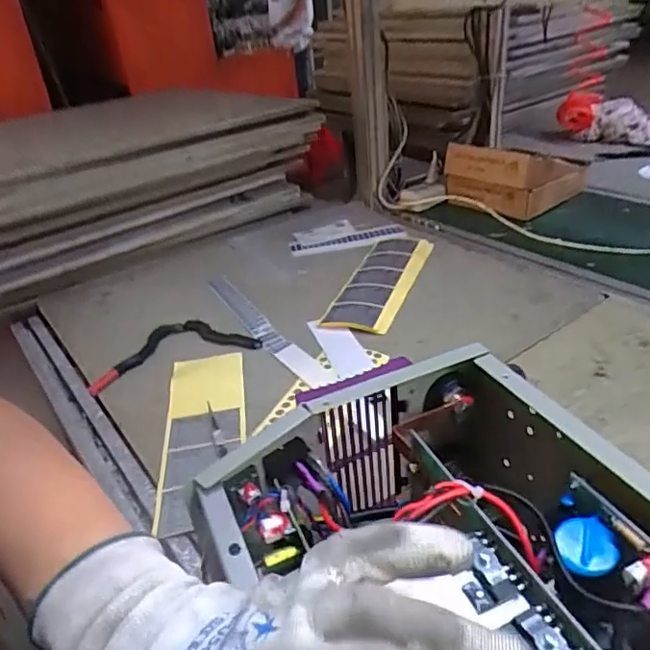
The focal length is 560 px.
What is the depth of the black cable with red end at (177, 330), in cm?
73.7
